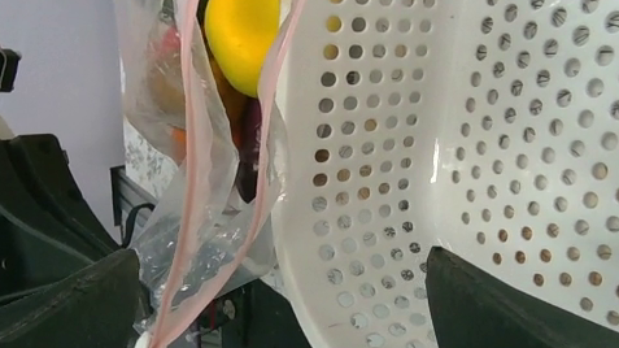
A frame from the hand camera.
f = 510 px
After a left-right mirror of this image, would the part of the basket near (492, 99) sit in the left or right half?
left
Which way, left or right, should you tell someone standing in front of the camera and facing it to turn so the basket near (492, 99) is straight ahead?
left
